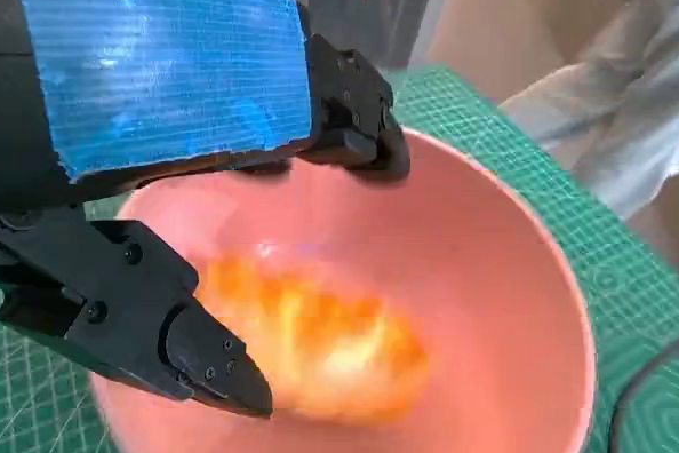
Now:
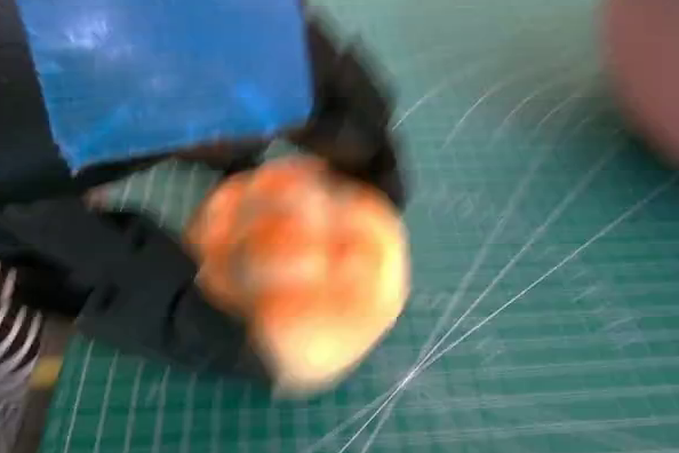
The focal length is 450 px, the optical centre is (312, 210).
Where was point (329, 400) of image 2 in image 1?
out of view
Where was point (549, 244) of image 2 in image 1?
out of view
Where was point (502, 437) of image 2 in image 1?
out of view
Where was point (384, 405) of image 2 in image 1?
out of view
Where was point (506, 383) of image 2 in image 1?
out of view
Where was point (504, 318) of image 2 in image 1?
out of view
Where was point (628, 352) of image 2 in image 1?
out of view
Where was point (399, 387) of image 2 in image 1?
out of view
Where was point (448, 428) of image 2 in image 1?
out of view
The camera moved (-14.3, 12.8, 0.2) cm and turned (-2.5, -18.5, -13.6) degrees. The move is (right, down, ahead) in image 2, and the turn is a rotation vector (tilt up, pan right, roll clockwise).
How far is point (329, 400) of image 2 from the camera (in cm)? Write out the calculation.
Match in image 1: out of view, so can't triangulate
Depth ≈ 15.5 cm
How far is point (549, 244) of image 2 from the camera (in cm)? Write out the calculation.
Match in image 1: out of view, so can't triangulate
Depth ≈ 19.5 cm
